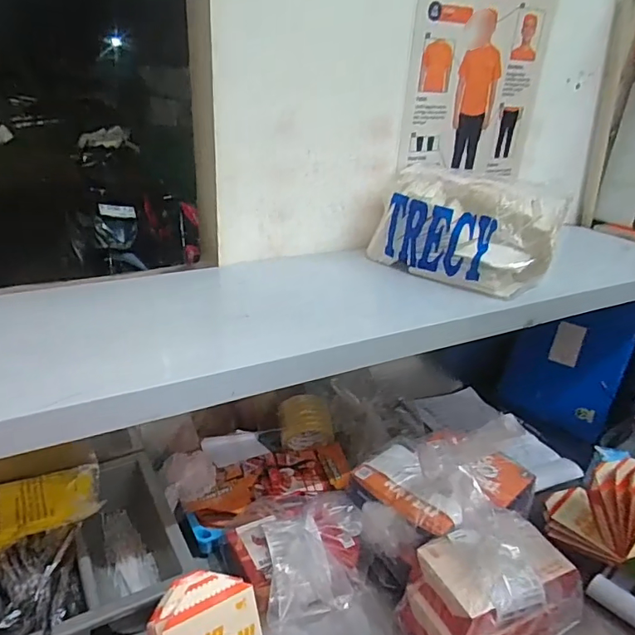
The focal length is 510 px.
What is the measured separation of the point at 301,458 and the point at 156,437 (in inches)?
10.41

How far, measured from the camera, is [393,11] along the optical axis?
781 millimetres

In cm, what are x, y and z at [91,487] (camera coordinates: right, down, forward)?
(-34.5, 26.0, 74.4)

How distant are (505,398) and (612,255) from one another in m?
0.403

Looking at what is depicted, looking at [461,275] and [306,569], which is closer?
[306,569]

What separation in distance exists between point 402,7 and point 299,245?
37.0cm

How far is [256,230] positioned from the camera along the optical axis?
0.813 metres

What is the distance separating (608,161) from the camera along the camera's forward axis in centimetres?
109.1

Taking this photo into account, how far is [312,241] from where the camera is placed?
862 millimetres

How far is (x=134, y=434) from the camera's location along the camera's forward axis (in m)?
0.866

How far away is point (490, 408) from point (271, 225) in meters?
0.670

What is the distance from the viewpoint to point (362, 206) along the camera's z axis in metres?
0.883

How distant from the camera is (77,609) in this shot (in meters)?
0.624

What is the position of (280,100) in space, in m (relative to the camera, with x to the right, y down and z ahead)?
(-0.054, -0.305, 0.749)

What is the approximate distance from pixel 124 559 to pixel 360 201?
26.74 inches

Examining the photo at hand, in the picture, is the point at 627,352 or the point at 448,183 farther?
the point at 627,352

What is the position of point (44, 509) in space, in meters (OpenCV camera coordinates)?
(-0.385, 0.270, 0.680)

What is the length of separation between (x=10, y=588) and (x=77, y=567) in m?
0.085

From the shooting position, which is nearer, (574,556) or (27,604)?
(27,604)

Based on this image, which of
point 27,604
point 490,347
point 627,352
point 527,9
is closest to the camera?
point 27,604

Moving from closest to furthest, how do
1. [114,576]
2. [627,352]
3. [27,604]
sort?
[27,604] → [114,576] → [627,352]

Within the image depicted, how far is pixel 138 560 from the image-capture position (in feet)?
2.393

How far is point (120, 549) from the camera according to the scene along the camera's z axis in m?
0.738
